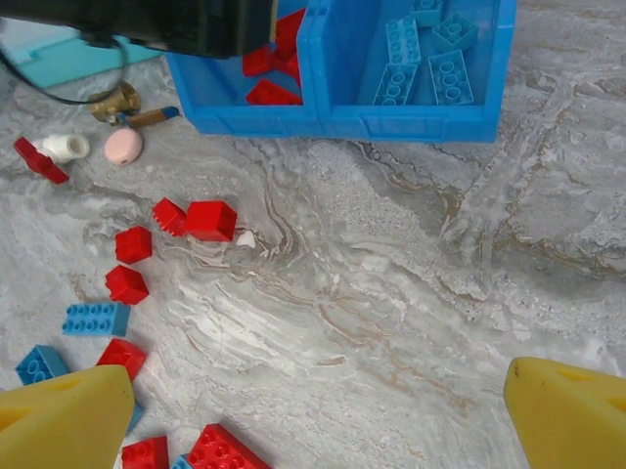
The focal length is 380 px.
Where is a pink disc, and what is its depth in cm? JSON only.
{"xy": [123, 147], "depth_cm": 47.2}
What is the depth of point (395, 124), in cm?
33.6
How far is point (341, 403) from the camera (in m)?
0.304
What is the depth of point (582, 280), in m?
0.286
